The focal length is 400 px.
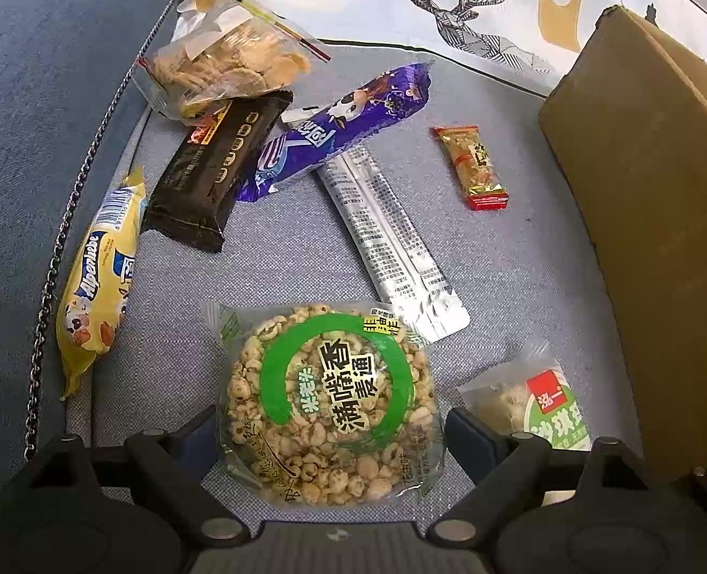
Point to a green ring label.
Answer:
(331, 404)

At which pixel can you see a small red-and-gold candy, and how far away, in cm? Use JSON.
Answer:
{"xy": [473, 166], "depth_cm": 23.3}

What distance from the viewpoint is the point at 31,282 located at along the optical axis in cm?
12.0

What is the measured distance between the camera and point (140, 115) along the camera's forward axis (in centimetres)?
23.5

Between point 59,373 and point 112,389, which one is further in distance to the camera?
point 112,389

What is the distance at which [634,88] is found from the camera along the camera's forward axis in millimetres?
183

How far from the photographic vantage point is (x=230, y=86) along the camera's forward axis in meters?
0.196

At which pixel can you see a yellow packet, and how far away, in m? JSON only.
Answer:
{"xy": [101, 281], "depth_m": 0.150}

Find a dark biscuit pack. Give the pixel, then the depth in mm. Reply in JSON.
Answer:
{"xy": [218, 169], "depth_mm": 196}

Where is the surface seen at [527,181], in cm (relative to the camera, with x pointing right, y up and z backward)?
(12.1, 7.5, -25.2)

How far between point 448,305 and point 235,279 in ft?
0.347

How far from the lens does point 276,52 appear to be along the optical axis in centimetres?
19.9

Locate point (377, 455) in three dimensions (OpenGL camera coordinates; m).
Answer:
(0.008, -0.056, -0.124)

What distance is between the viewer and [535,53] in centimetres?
35.3

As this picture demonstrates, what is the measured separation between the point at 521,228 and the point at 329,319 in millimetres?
155

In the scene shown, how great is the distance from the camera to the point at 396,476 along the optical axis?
4.91 inches

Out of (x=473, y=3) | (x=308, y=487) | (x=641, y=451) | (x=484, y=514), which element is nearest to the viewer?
(x=484, y=514)

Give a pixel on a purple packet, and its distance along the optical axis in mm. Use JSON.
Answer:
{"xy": [347, 126], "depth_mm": 177}

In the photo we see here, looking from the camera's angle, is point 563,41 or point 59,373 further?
point 563,41

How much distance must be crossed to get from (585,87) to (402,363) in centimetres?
25.1

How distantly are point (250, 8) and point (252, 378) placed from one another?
0.684 ft

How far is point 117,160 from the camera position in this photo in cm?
20.7

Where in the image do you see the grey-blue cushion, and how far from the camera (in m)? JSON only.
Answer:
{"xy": [513, 260], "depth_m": 0.219}
